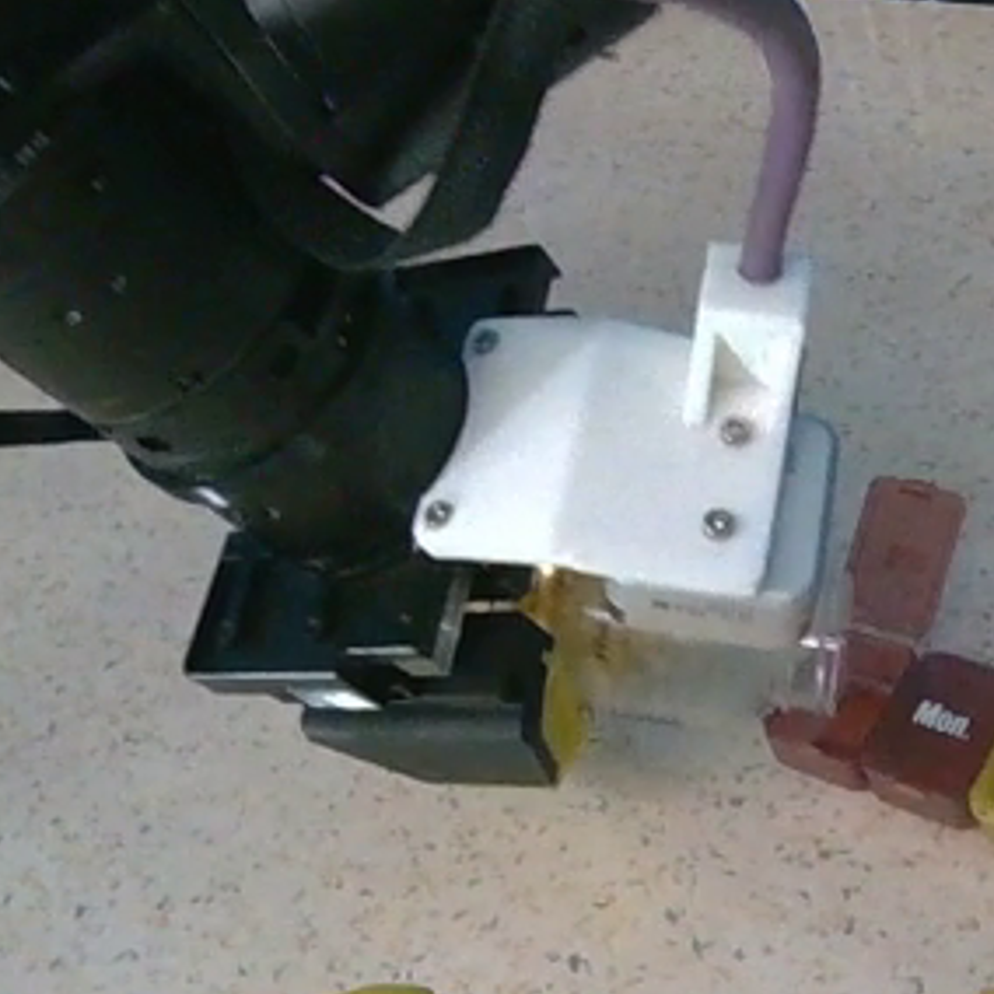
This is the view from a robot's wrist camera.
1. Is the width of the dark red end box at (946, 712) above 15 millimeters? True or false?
true
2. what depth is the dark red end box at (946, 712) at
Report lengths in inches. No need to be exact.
13 inches
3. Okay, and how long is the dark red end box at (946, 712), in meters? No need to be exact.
0.04 meters
